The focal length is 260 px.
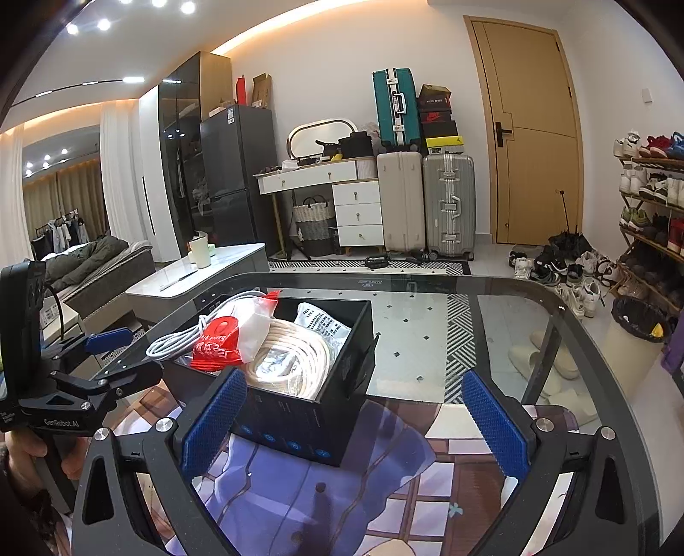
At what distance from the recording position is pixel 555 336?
1.060 feet

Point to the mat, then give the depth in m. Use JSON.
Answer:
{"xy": [299, 492], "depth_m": 0.139}

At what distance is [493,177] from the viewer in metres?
1.755

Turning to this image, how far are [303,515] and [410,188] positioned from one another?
1751 millimetres

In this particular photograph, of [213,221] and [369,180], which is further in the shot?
[213,221]

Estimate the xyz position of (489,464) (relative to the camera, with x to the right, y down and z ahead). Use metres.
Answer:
(0.095, 0.118, 0.139)

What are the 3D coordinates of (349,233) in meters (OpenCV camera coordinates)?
(-0.037, -0.463, 1.894)

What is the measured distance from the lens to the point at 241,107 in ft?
5.270

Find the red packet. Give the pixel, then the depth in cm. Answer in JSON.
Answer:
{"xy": [218, 342], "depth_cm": 14.6}

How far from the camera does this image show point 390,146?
1.551 meters

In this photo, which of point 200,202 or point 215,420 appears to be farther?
point 200,202

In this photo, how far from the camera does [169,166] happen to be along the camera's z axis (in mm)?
2089

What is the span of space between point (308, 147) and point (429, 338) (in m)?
1.912

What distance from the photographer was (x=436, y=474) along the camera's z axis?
0.142 meters

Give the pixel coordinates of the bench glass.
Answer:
(428,334)

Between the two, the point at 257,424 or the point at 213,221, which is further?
the point at 213,221

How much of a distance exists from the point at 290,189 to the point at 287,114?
911 millimetres

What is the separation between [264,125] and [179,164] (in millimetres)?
1038

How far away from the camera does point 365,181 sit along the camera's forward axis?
5.505ft

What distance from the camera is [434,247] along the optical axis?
172.6 centimetres
